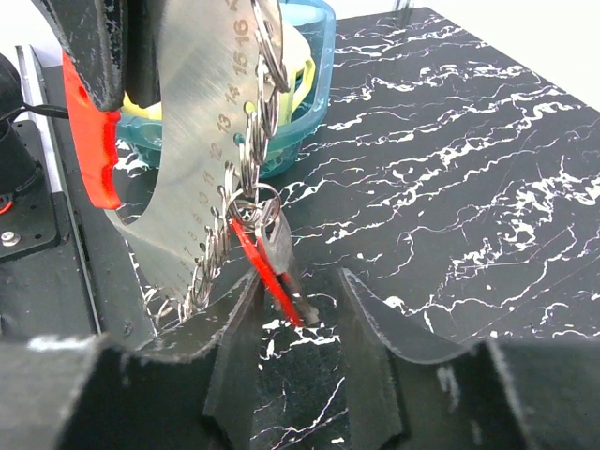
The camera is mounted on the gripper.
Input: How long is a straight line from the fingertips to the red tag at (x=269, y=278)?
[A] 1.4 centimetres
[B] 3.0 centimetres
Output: B
